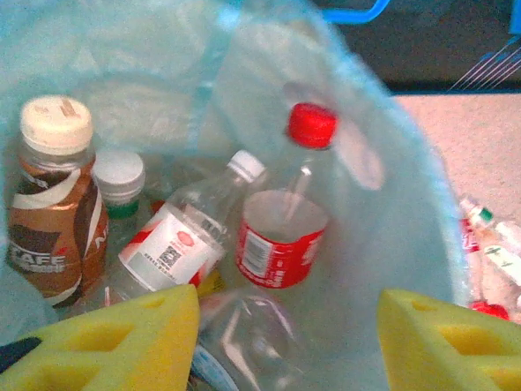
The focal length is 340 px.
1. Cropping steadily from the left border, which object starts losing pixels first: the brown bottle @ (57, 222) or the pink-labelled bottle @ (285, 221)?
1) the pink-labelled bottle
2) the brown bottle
2)
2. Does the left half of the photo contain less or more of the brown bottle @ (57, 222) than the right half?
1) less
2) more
2)
